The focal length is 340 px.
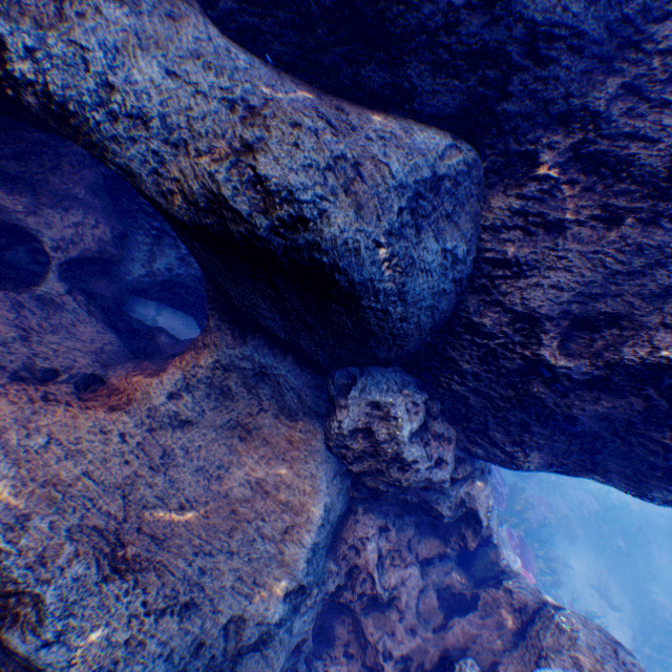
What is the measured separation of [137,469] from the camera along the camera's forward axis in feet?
9.53

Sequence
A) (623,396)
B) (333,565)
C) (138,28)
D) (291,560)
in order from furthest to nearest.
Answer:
(333,565) > (291,560) > (623,396) > (138,28)

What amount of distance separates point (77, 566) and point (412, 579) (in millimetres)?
3522

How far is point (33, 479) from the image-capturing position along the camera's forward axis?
251 centimetres

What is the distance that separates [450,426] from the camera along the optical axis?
3.66 m

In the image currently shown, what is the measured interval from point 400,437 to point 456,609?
3.19m

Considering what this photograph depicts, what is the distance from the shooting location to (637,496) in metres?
3.24

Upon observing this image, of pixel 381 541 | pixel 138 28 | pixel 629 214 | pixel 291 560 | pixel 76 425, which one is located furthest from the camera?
pixel 381 541

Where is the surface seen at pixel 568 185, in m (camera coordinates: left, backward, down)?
(-1.73, -2.50, -1.12)

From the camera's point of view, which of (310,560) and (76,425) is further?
(310,560)

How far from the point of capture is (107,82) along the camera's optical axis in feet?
6.11

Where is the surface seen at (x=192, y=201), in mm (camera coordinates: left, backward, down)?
(853, -2000, -803)

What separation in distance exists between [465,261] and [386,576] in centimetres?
367

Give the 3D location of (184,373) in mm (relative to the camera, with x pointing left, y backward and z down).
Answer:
(1487, -3293, 365)

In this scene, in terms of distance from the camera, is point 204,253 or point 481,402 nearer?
point 204,253

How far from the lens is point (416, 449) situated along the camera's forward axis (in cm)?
315

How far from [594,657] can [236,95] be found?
551 cm

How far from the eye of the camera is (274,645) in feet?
9.93

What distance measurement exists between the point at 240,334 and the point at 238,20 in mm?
2486

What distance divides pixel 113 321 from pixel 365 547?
4.03 meters

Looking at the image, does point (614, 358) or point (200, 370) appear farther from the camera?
point (200, 370)

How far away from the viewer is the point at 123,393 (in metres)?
3.27

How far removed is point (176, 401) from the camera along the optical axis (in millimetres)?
3262
